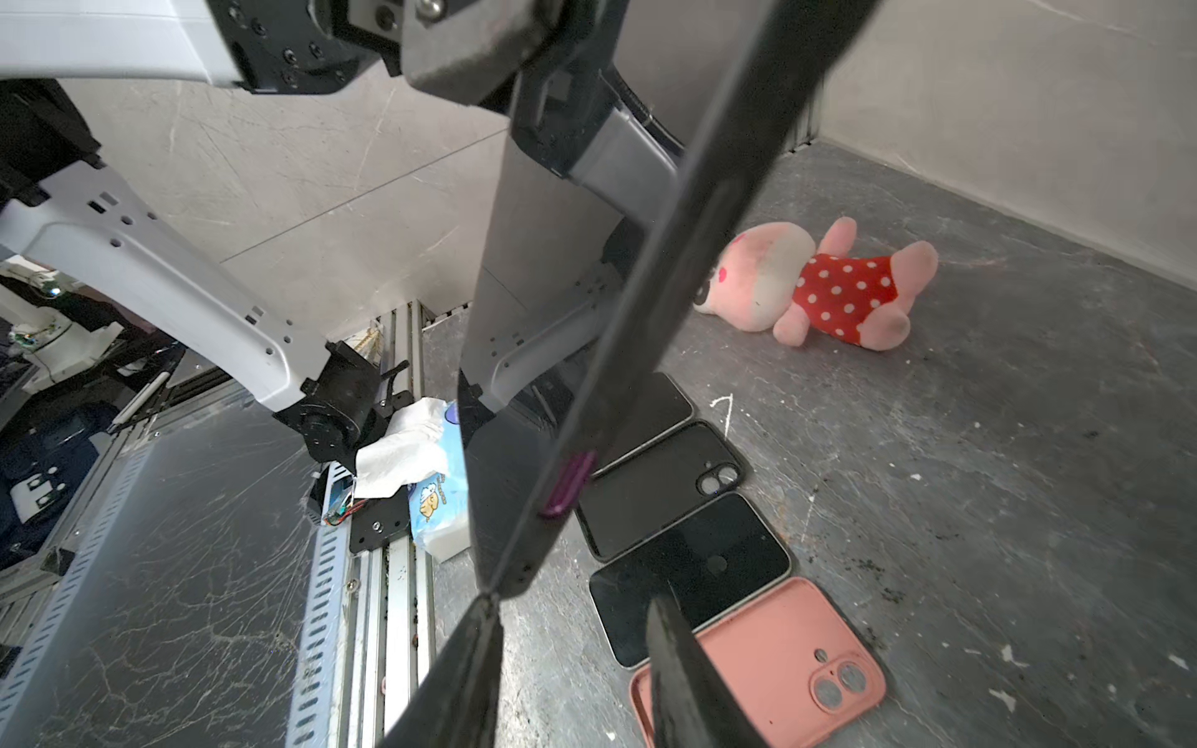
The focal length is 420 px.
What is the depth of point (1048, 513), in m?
0.29
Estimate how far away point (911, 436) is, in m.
0.35
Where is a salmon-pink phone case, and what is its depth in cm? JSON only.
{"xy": [804, 679], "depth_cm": 27.0}
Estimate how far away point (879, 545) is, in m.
0.31
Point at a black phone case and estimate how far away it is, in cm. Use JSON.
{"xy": [650, 492], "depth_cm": 38.0}
